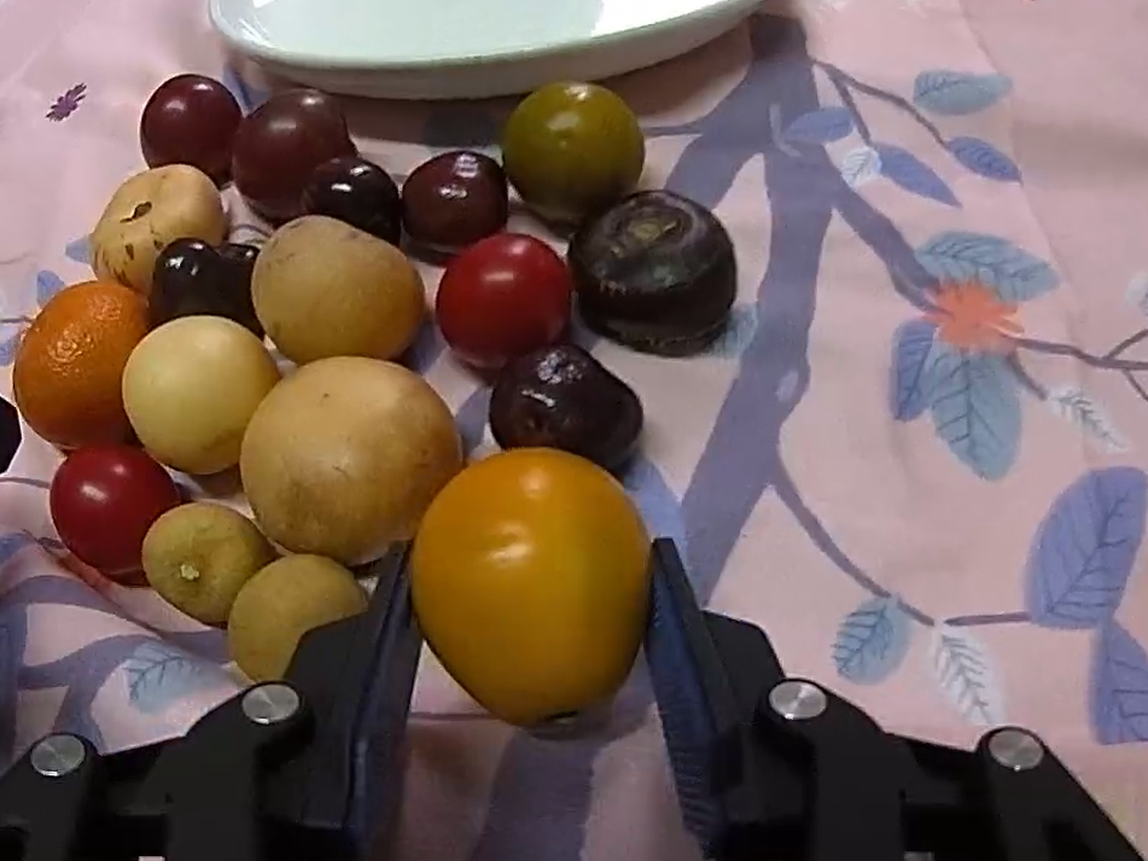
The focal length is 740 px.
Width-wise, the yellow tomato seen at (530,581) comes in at 3 cm.
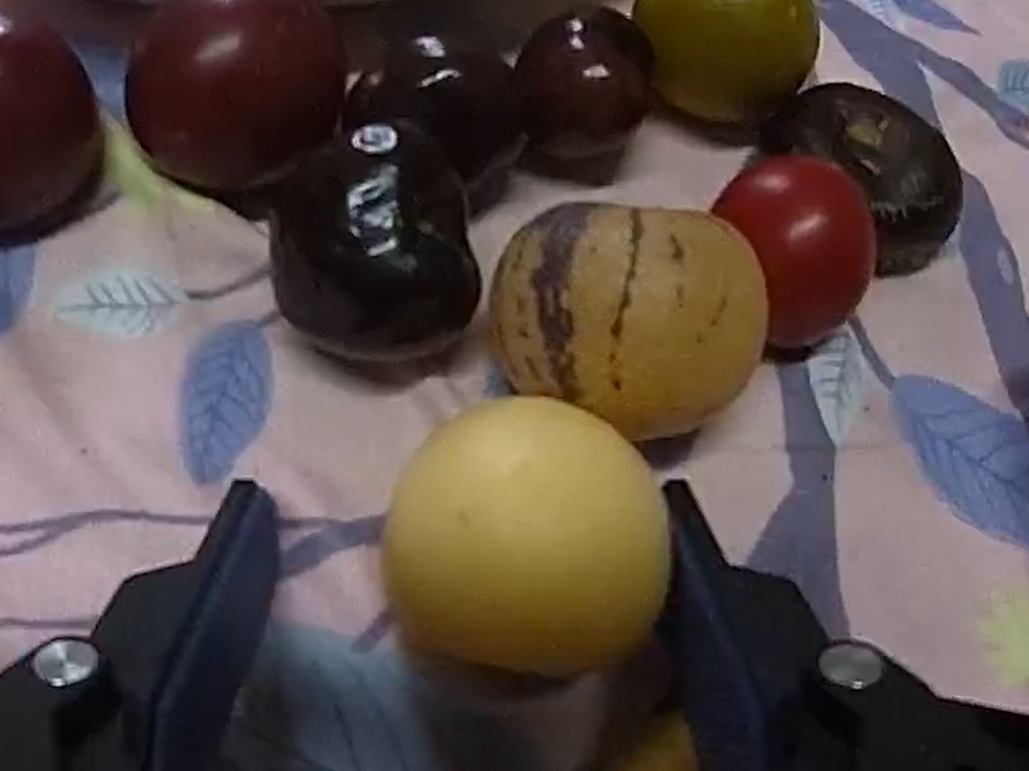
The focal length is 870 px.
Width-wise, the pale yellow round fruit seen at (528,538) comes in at 3 cm.
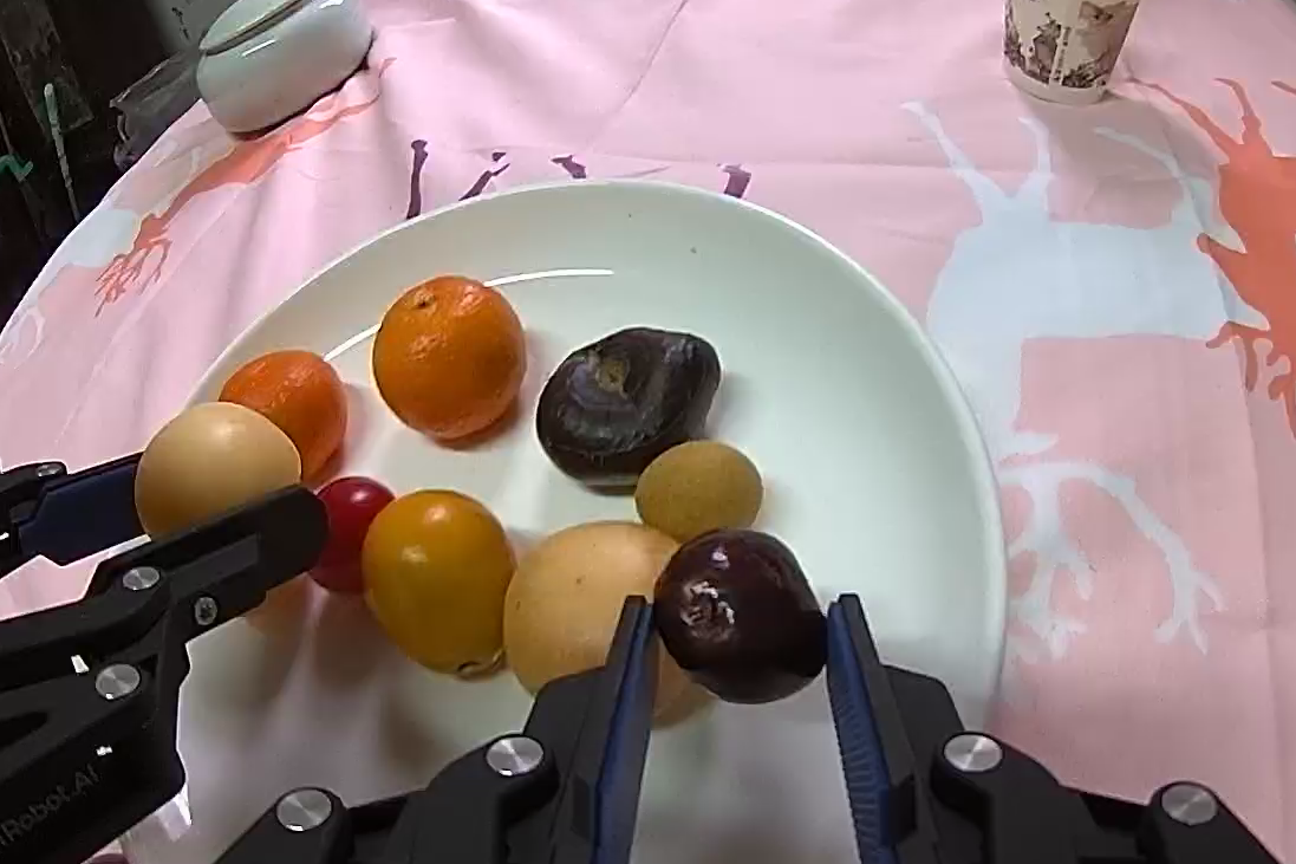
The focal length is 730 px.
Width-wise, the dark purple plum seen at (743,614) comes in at 3 cm.
